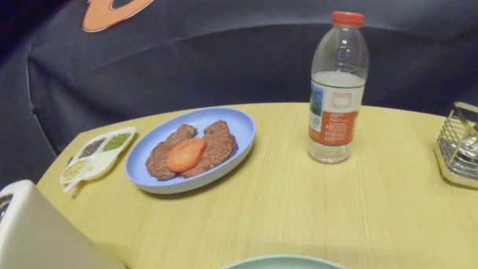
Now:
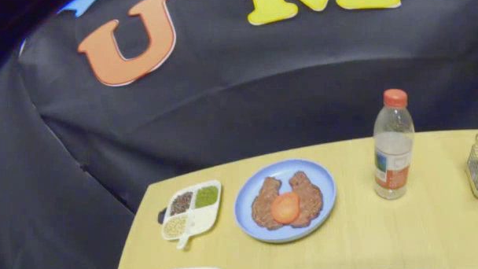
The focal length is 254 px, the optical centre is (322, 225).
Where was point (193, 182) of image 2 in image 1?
[114, 128]
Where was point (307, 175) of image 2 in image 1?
[228, 125]
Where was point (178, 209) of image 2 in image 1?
[86, 154]
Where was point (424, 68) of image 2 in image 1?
[405, 45]
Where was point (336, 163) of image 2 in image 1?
[270, 119]
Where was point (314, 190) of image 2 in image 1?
[228, 140]
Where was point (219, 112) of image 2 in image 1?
[169, 60]
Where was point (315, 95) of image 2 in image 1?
[274, 54]
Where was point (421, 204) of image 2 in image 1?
[365, 175]
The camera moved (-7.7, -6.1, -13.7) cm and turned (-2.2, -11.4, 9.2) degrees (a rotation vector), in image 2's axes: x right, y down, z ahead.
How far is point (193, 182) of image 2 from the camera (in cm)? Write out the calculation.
In image 1: (114, 128)
Lens distortion: too large to triangulate
Depth by eye ≈ 60.9 cm
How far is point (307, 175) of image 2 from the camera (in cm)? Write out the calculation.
In image 1: (228, 125)
Lens distortion: too large to triangulate
Depth by eye ≈ 52.5 cm
